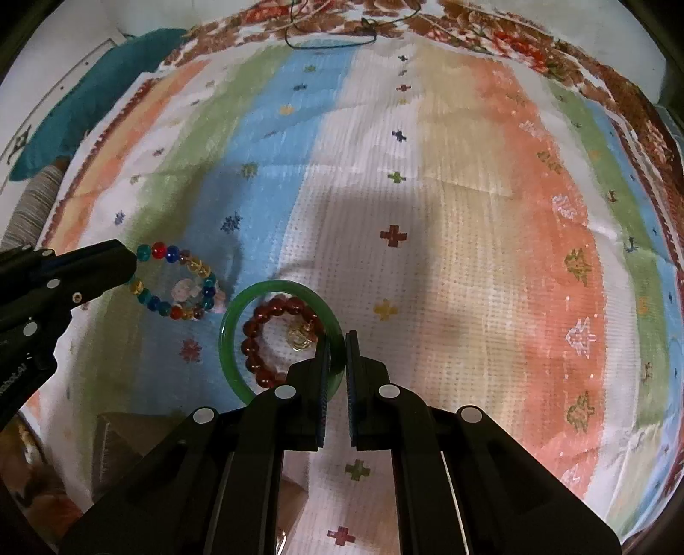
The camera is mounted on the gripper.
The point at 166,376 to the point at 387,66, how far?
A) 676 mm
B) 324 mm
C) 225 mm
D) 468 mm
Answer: D
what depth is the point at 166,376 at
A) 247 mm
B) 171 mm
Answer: B
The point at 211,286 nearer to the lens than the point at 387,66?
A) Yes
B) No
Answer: A
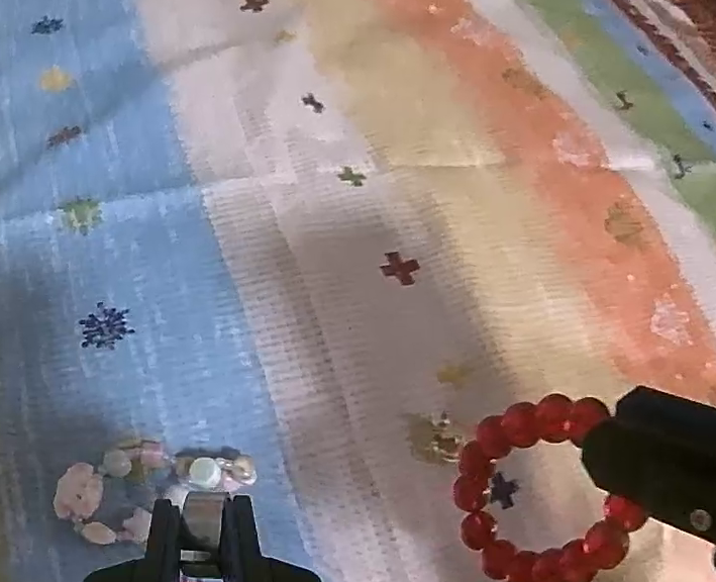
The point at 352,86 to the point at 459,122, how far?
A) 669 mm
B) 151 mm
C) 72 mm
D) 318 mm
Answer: C
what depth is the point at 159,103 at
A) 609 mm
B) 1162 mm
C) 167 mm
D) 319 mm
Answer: D
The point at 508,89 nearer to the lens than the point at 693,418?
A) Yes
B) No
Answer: B
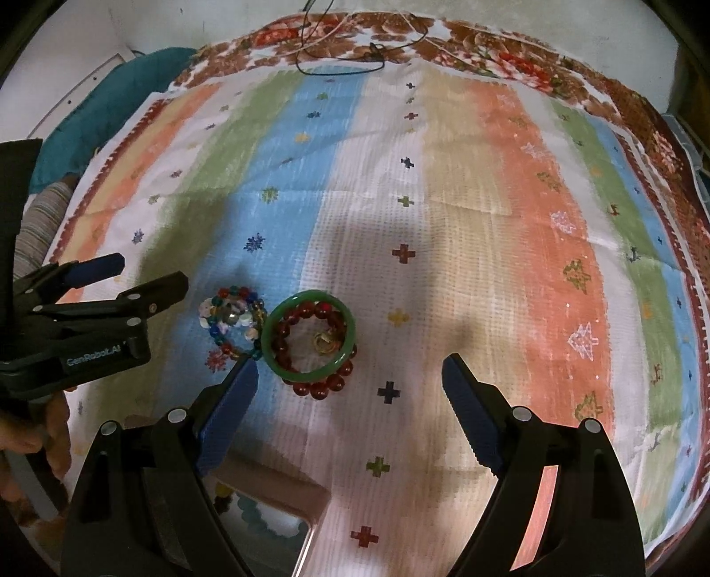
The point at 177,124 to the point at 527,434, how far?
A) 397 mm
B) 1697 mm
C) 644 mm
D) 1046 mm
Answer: C
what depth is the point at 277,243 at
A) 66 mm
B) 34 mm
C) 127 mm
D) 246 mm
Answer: D
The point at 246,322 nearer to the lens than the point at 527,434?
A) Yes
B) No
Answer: B
